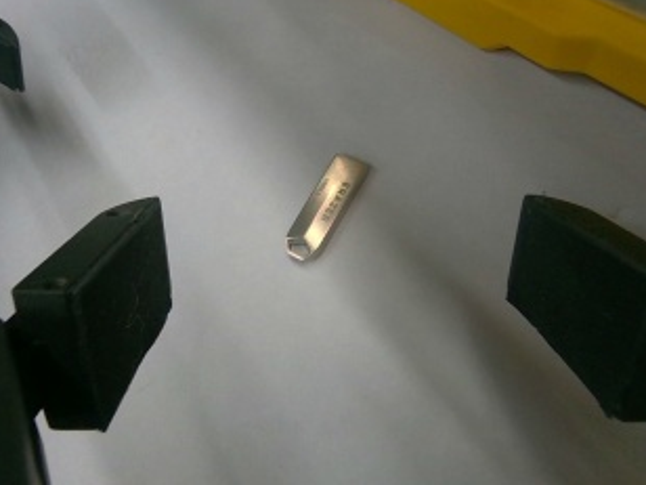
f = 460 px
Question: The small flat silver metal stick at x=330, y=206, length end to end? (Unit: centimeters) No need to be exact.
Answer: 4

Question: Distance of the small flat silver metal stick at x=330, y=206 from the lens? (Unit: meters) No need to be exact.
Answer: 0.15

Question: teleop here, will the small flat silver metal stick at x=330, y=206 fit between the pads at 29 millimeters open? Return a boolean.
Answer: True

